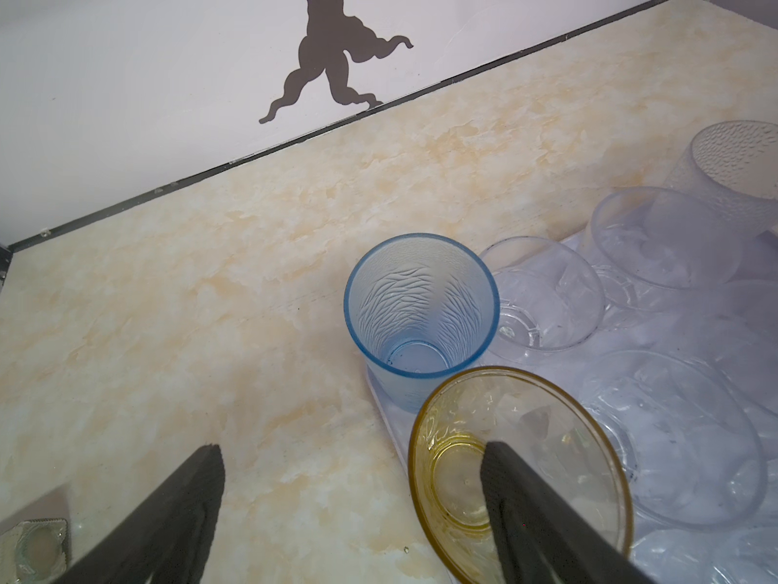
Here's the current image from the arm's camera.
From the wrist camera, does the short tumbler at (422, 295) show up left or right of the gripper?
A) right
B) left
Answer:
A)
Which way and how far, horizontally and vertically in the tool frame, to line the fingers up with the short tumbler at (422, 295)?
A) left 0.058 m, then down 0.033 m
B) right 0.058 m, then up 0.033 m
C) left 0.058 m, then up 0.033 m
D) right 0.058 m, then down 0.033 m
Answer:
D)
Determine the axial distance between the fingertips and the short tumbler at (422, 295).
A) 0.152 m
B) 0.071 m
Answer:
A)
